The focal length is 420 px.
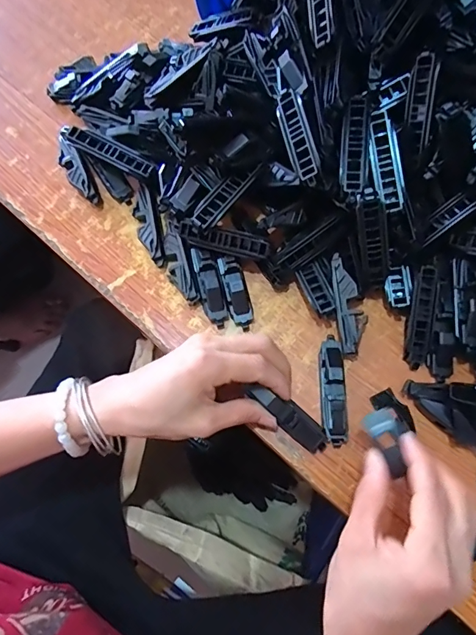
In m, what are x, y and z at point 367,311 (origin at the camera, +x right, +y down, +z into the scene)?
(0.107, -0.005, 0.351)

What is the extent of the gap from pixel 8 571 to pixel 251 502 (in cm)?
44.1

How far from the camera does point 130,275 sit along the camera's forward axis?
1.176ft

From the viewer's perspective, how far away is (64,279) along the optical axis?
0.893 metres

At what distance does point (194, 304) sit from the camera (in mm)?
343

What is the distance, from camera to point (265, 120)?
1.059 ft

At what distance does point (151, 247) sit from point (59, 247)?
84 mm

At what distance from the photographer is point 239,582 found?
47.1cm

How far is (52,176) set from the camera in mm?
384

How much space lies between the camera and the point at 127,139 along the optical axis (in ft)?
1.187

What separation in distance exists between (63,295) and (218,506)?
0.545m

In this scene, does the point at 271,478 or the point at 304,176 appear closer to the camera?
the point at 304,176

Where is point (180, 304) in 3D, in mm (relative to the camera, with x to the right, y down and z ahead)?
(-48, -11, 352)

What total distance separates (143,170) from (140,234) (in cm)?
5.2

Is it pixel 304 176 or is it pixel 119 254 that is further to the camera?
pixel 119 254

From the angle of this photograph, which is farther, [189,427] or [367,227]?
[367,227]

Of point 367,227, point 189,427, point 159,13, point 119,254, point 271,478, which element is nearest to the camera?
point 189,427

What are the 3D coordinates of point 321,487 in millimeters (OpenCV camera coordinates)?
(62, 126, 313)

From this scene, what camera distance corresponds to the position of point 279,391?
0.295m

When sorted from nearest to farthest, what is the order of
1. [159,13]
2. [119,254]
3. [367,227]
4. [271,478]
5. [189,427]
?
[189,427], [367,227], [119,254], [159,13], [271,478]

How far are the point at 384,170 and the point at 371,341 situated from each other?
0.435 ft

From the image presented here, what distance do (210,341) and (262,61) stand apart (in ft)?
0.761

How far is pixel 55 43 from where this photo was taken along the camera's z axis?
424mm
